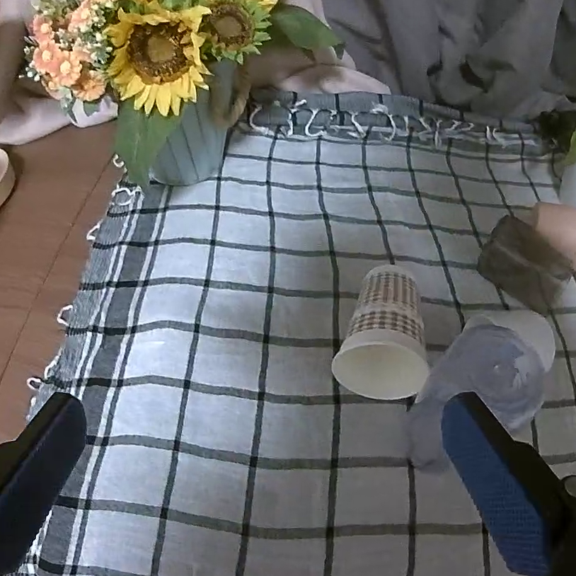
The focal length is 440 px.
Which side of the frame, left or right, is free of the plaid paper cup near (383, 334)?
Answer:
Left.
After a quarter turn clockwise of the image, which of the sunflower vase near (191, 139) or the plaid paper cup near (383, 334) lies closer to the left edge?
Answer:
The plaid paper cup.
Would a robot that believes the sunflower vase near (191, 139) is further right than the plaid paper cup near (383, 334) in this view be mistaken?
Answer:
Yes.
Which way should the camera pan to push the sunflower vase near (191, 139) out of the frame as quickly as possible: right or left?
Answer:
Right.
